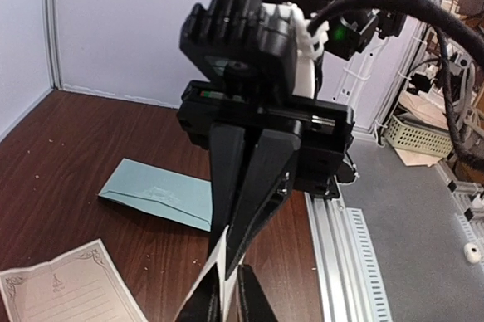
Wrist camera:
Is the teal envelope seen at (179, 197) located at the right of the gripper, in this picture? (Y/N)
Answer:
N.
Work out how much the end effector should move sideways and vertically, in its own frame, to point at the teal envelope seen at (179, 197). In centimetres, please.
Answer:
It's 9.0 centimetres left and 22.8 centimetres down.
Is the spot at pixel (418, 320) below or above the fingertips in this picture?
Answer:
In the picture, the spot at pixel (418, 320) is below the fingertips.
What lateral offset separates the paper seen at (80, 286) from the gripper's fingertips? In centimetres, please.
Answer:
It's 21.3 centimetres left.
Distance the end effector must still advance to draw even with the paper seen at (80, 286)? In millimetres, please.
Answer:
136 millimetres along the approach axis.
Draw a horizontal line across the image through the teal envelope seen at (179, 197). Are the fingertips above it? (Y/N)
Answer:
N.
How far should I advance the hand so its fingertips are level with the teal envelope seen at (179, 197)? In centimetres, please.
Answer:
33.8 centimetres in the pointing direction.
